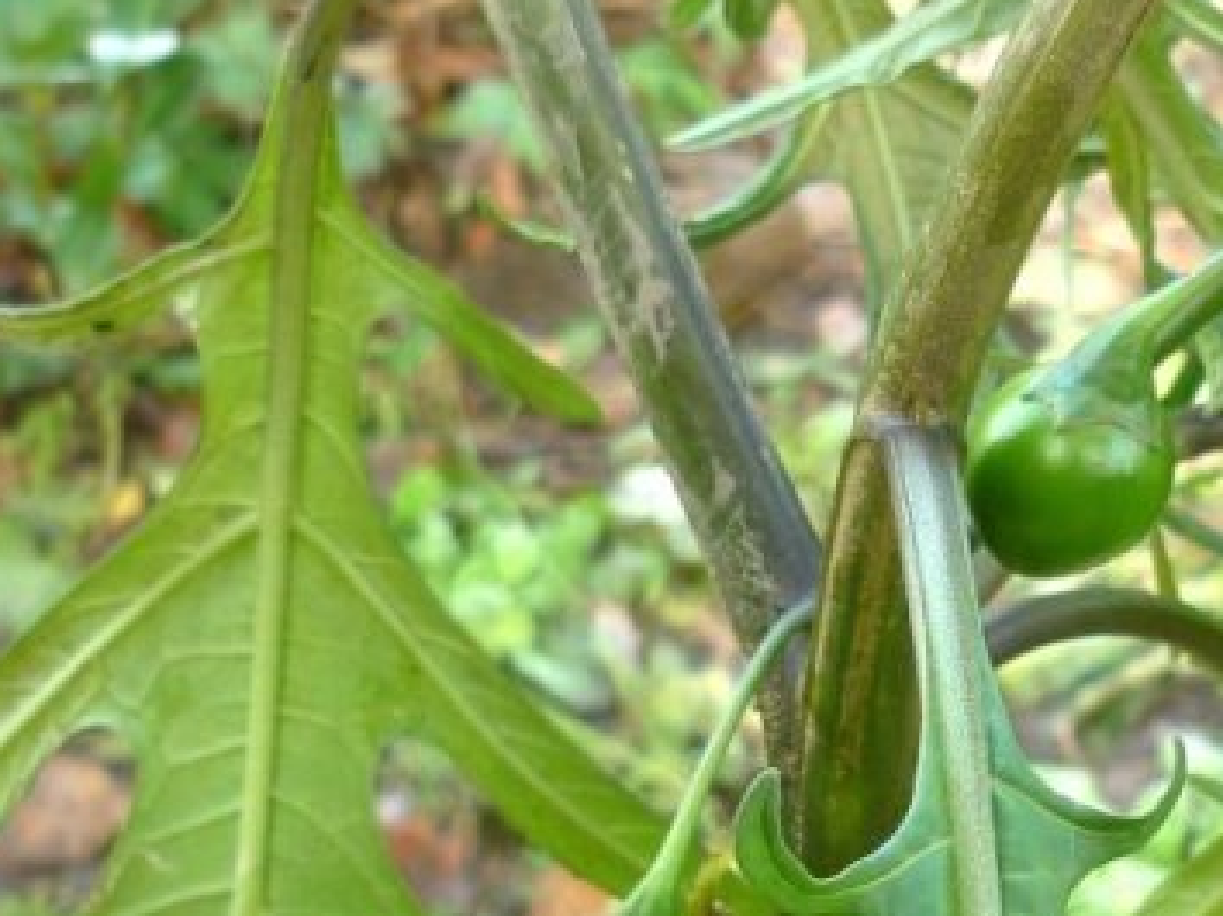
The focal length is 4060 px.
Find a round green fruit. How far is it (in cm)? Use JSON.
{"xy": [1065, 471], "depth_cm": 28.4}
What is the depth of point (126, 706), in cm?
35.5
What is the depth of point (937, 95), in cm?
37.1
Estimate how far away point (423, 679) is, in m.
0.359
